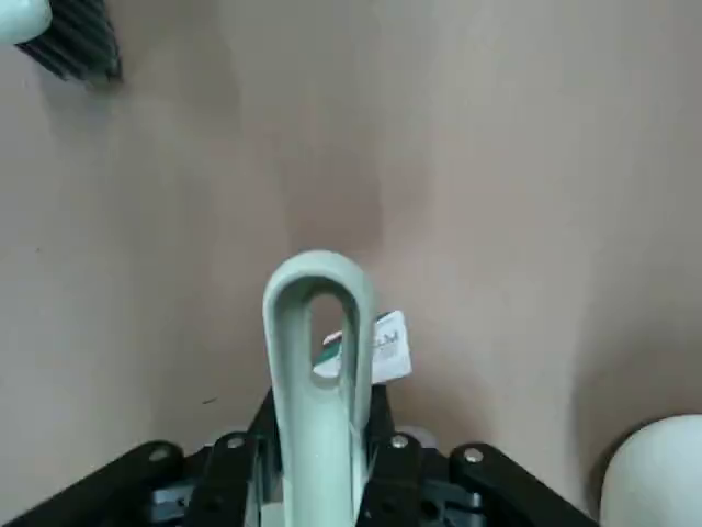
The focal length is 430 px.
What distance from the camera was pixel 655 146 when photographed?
223 millimetres

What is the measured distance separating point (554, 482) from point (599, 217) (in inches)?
6.64

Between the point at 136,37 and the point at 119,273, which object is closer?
the point at 136,37

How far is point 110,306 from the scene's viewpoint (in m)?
0.275

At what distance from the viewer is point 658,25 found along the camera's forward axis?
0.211 metres

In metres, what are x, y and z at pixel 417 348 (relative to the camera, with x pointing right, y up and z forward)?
(0.039, -0.048, 0.260)

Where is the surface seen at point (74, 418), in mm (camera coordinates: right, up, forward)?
(-196, -105, 296)

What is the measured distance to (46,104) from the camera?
0.250 metres

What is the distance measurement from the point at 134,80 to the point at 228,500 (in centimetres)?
24.4

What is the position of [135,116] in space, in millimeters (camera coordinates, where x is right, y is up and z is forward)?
(-127, 89, 247)

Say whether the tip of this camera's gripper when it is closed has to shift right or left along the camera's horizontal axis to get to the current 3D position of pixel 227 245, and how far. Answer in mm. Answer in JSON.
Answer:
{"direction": "left", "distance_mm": 68}

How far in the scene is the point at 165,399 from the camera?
0.285m

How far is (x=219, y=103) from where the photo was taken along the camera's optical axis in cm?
24.0

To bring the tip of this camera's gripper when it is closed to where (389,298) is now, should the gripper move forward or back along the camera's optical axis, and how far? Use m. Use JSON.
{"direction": "forward", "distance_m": 0.099}

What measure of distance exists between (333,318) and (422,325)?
0.175ft

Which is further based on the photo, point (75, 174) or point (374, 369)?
point (75, 174)

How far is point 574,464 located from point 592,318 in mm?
97

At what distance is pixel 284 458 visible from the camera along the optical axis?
5.84 inches

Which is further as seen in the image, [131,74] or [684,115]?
[131,74]

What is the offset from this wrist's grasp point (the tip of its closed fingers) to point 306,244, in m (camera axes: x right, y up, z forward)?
(-0.019, 0.066, 0.097)

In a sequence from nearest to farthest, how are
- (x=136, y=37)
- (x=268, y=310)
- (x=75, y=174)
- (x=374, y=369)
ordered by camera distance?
(x=268, y=310), (x=374, y=369), (x=136, y=37), (x=75, y=174)

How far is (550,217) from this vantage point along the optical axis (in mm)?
235

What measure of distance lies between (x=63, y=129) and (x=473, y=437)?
0.315 m

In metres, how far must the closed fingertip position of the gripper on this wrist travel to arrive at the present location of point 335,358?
0.077

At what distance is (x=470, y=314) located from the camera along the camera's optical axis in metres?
0.252

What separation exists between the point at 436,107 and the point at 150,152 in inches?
6.56

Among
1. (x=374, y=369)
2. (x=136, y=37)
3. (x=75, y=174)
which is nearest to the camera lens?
(x=374, y=369)
